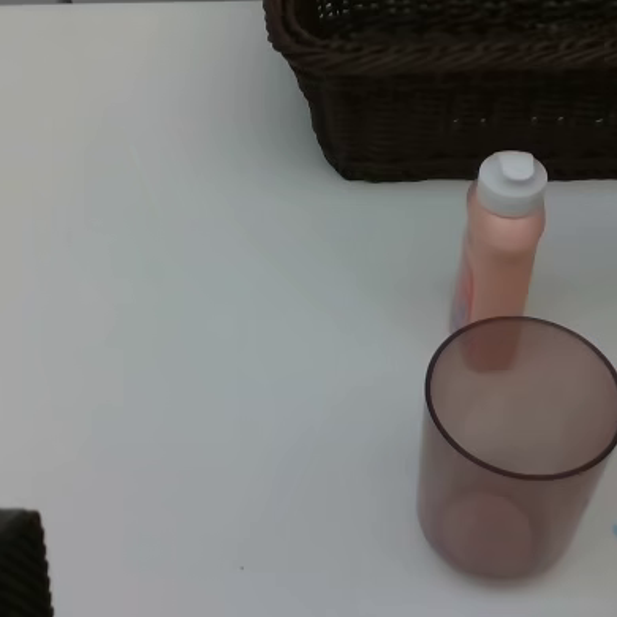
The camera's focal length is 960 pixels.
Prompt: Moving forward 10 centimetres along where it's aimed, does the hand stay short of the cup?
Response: Yes

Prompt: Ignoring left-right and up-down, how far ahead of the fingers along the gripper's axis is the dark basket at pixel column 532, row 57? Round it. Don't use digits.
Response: Thirty-eight centimetres

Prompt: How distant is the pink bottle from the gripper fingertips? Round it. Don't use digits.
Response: Twenty-nine centimetres

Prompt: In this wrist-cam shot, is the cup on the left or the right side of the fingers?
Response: Right

